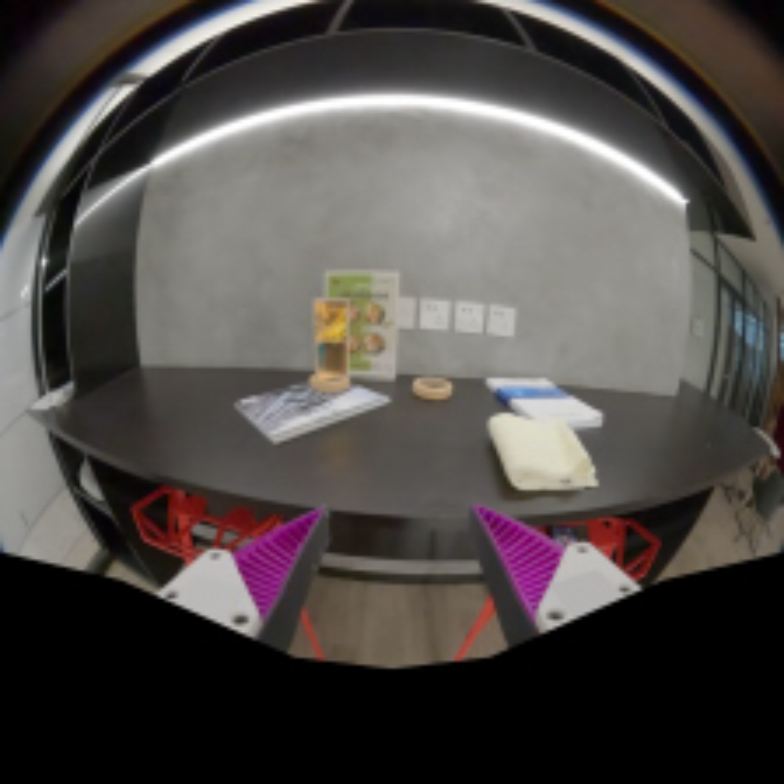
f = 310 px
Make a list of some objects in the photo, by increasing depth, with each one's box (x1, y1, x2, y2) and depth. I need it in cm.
1. cream cloth pouch: [486, 413, 598, 490]; 46.8 cm
2. red metal chair: [560, 518, 662, 581]; 61.6 cm
3. magazine: [234, 385, 388, 444]; 64.0 cm
4. red metal chair: [130, 486, 326, 662]; 65.1 cm
5. red metal chair: [455, 595, 497, 662]; 66.6 cm
6. wooden display stand: [308, 298, 350, 392]; 69.9 cm
7. round wooden coaster: [308, 374, 350, 392]; 73.8 cm
8. blue and white book: [486, 378, 602, 430]; 74.4 cm
9. round wooden coaster: [413, 378, 452, 402]; 75.3 cm
10. white wall socket: [486, 304, 518, 336]; 86.5 cm
11. white wall socket: [455, 301, 486, 332]; 86.7 cm
12. white wall socket: [399, 298, 416, 329]; 86.8 cm
13. white wall socket: [420, 298, 452, 329]; 87.0 cm

